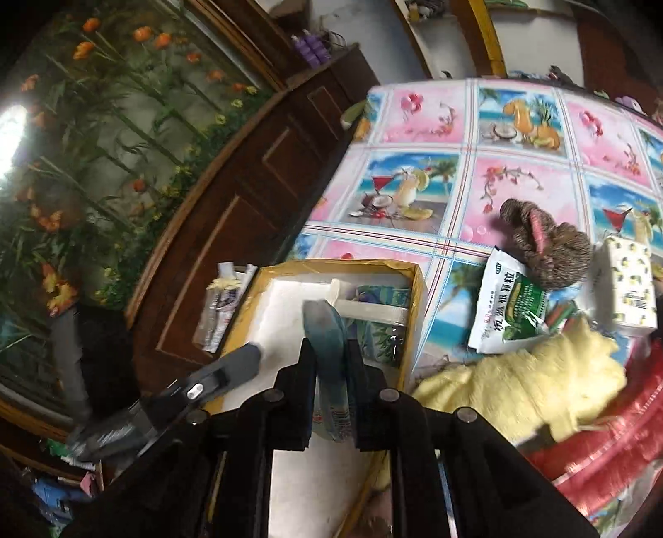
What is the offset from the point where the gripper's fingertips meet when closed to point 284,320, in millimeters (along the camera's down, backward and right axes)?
(7, -144, -49)

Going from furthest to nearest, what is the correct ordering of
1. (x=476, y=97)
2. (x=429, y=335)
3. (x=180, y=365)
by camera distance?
(x=180, y=365) → (x=476, y=97) → (x=429, y=335)

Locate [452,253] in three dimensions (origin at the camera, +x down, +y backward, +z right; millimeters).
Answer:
(-25, -211, 112)

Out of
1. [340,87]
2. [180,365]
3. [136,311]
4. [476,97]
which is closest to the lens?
[476,97]

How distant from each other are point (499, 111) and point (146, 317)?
105.6 cm

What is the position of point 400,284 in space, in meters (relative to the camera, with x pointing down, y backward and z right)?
(0.003, -0.189, 0.055)

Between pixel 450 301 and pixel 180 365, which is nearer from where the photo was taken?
pixel 450 301

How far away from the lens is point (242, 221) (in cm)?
96.6

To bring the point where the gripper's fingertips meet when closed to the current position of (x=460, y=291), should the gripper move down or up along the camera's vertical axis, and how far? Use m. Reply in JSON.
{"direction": "up", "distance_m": 0.027}

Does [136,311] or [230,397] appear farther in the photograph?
[136,311]

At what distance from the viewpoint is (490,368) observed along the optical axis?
0.126 meters

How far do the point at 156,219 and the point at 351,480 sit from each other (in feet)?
3.050

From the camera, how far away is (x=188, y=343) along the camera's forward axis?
2.820 ft

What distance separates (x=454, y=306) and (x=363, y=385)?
141 millimetres

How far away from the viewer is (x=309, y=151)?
114.8cm

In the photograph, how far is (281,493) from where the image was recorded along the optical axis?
0.175 m

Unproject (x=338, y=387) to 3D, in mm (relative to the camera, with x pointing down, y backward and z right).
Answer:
(50, -112, 5)

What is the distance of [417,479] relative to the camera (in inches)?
1.65

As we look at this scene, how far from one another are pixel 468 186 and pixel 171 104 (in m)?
1.055

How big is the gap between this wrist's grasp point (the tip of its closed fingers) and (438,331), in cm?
10.6

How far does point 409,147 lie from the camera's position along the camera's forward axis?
296 millimetres

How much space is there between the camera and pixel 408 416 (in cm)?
6.3

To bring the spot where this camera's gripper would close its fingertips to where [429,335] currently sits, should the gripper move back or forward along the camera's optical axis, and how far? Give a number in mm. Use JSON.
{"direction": "forward", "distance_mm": 63}

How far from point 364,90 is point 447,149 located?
1276 mm

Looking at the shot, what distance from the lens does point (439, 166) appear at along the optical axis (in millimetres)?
262

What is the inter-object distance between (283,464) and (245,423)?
18.4cm
